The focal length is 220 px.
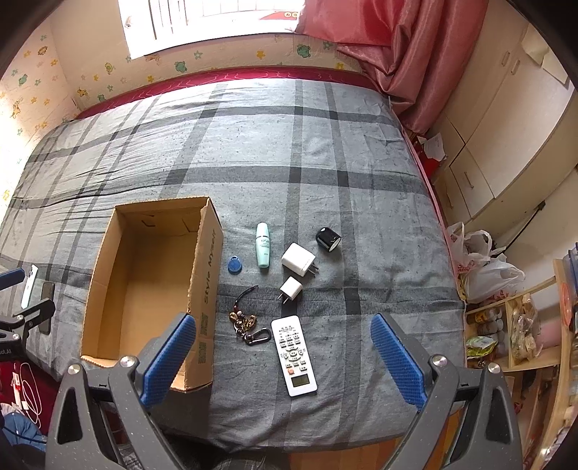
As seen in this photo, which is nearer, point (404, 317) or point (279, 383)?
point (279, 383)

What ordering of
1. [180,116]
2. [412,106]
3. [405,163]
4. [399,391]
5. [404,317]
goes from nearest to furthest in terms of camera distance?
[399,391]
[404,317]
[405,163]
[180,116]
[412,106]

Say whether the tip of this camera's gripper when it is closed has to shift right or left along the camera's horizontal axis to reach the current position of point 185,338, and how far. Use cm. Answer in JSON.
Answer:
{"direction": "left", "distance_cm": 5.4}

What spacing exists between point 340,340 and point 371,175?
39.6cm

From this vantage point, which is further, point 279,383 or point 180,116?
point 180,116

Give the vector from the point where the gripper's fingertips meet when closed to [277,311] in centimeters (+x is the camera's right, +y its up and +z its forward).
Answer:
(-1.3, -6.8, 24.7)

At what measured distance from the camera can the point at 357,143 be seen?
1.842 feet

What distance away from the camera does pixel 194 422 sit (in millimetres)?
278

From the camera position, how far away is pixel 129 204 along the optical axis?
338 mm

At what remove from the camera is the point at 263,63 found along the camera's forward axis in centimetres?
89.5

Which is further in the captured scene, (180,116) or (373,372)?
(180,116)

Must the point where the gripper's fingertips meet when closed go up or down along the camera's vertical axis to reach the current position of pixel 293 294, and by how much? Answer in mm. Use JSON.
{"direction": "down", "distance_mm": 37}

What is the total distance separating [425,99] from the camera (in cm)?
82.4

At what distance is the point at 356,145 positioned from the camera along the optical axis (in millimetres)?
558

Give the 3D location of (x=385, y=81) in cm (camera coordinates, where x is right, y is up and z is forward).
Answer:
(51.3, 86.4, 80.9)

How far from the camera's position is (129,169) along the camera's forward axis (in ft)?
1.752

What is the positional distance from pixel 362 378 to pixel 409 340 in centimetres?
29.8

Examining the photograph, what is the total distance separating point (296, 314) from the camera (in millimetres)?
372

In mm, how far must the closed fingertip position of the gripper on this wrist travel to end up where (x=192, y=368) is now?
208

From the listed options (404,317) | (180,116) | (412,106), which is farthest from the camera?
(412,106)

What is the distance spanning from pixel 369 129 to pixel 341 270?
48.4 cm

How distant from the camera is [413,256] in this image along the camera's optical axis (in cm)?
41.2

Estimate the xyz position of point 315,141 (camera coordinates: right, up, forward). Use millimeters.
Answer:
(84, 300, 559)

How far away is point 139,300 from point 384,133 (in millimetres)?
792

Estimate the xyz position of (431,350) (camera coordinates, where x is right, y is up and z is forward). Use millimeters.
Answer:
(275, -187, 322)

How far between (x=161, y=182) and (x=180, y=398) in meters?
0.500

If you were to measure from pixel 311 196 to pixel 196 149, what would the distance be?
0.358 metres
